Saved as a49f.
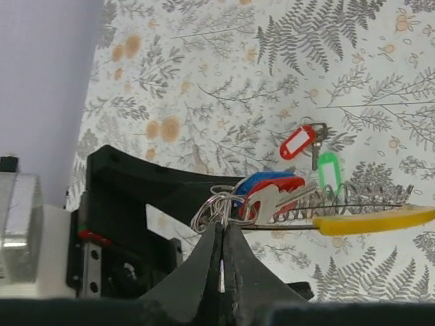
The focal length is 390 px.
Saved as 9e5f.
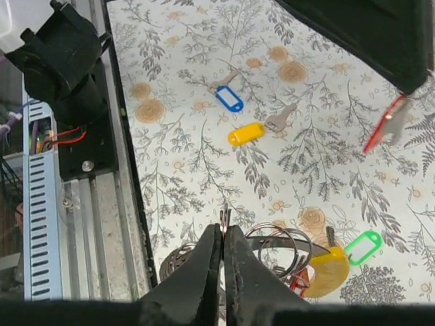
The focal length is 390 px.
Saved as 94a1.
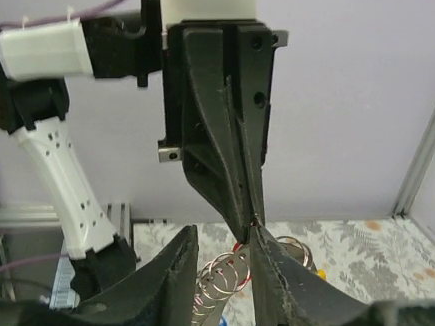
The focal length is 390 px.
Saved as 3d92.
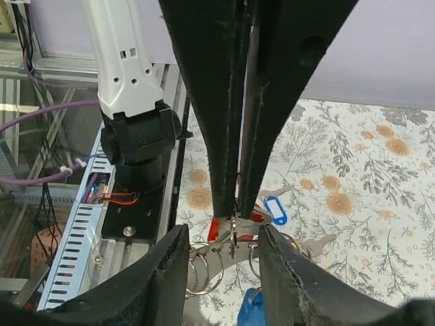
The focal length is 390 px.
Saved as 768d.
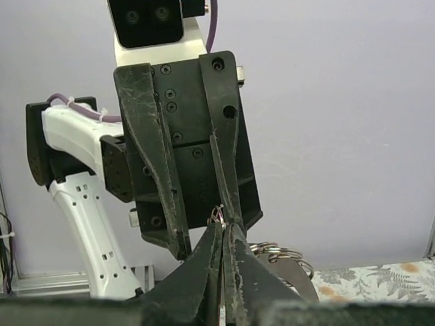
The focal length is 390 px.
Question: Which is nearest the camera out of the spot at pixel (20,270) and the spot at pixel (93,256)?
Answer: spot at pixel (93,256)

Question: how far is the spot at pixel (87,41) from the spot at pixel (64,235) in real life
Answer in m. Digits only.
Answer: 0.39

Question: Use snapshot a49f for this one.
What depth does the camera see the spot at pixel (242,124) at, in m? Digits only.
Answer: 0.50

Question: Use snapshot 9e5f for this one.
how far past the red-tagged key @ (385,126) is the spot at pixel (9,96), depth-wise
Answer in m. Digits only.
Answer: 0.40

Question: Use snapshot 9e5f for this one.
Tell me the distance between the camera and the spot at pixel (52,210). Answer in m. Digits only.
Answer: 0.46

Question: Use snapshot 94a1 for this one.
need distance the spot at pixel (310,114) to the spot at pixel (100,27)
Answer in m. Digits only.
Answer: 0.60

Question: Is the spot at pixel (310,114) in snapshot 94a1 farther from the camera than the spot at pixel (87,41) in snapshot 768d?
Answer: yes

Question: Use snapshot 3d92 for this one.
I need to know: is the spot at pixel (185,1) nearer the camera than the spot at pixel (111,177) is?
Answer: yes

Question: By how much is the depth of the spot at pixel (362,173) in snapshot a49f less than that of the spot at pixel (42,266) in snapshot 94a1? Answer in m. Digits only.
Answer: 0.33

